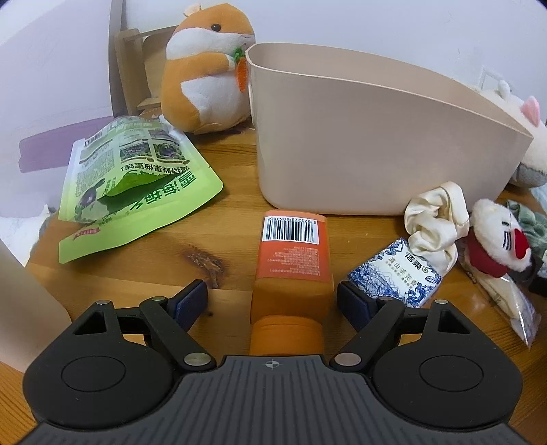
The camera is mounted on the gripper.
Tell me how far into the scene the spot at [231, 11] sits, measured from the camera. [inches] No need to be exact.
About 9 inches.
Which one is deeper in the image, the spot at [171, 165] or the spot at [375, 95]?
The spot at [171, 165] is the more distant one.
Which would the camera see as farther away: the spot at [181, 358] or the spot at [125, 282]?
The spot at [125, 282] is deeper.
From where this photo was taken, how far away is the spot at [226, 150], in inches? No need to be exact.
It's roughly 11 inches from the lens.
